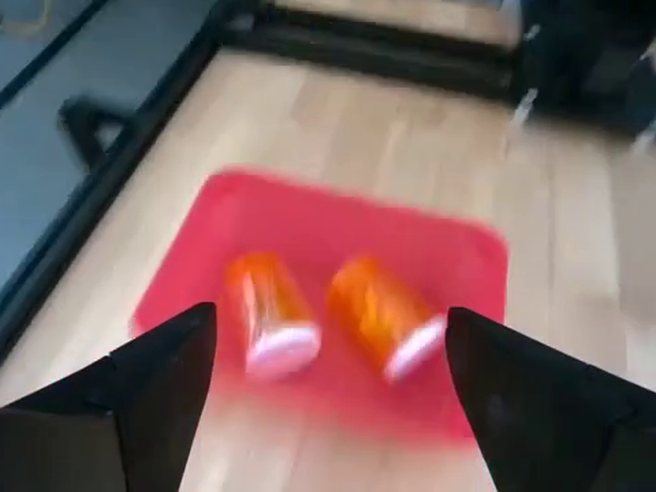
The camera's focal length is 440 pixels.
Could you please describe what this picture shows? A blurry view from a gripper shows two orange cylindrical objects with white ends lying on a red, rounded mat or tray, with dark gripper fingers at the lower edges.
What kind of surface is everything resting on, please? A light wooden surface
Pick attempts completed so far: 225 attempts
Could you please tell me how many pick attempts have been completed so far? So far, 225 pick attempts have been completed.
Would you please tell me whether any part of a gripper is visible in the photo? Yes, parts of a gripper are visible.
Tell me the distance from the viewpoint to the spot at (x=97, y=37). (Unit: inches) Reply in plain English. The spot at (x=97, y=37) sits about 70.6 inches away.
